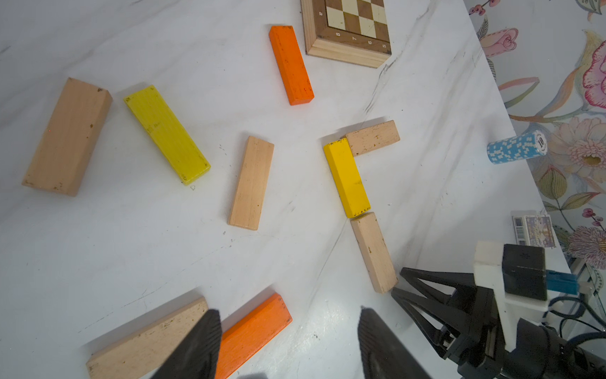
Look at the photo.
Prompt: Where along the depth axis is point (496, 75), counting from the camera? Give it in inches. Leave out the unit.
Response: 22.2

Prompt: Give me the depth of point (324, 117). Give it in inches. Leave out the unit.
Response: 12.2

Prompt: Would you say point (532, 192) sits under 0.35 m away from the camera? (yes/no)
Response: no

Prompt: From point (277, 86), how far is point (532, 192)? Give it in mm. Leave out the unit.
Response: 553

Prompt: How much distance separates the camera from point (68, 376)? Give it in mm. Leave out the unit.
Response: 171

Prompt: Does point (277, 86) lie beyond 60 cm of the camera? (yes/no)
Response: no

